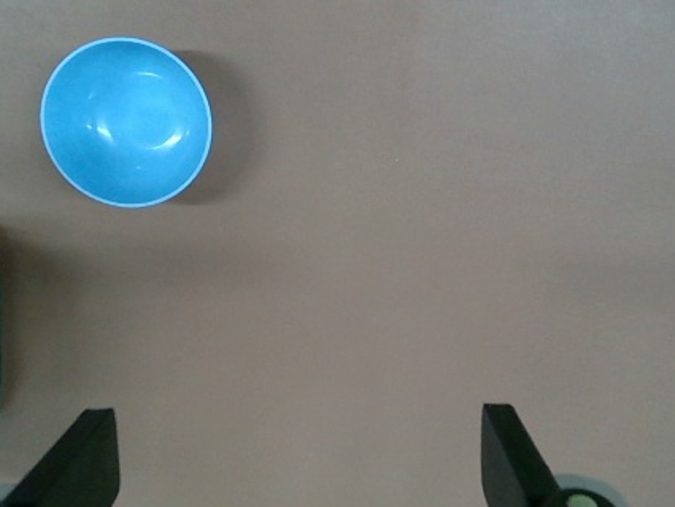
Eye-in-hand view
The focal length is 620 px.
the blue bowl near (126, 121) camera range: 52.7 centimeters.
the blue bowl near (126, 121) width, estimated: 13.2 centimeters.
